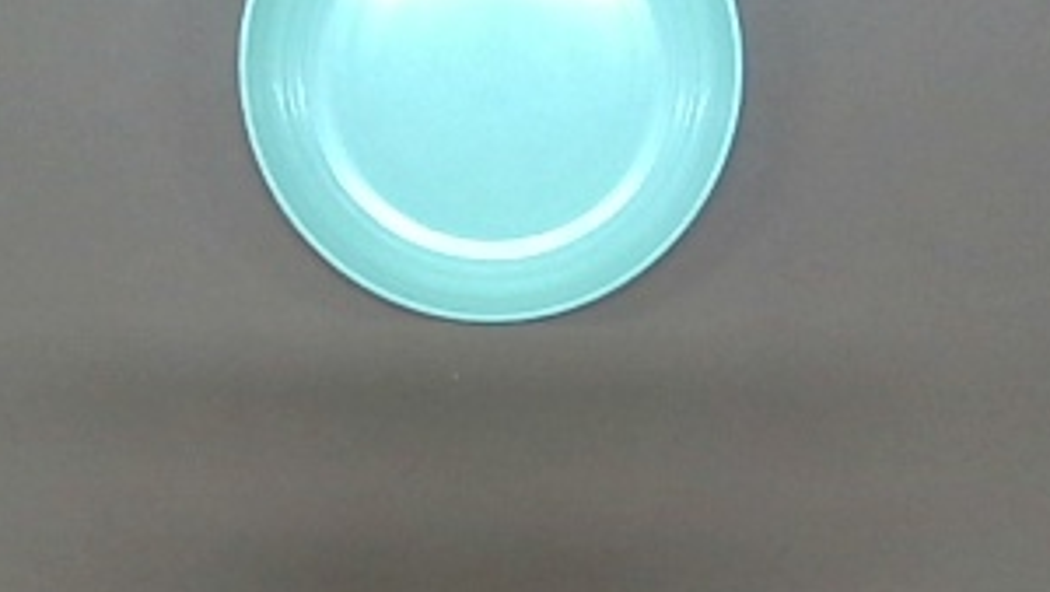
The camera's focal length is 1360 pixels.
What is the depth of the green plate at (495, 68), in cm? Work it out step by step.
True span ≈ 19.7 cm
Edges: (239, 68), (743, 68)
Span in pixels = 743 - 239 = 504 px
Depth = focal length * true span / span in pixels = 1360 * 19.7 / 504 = 53.2 cm
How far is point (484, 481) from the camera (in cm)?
58.6
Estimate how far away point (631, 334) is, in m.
0.575
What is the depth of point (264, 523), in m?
0.588
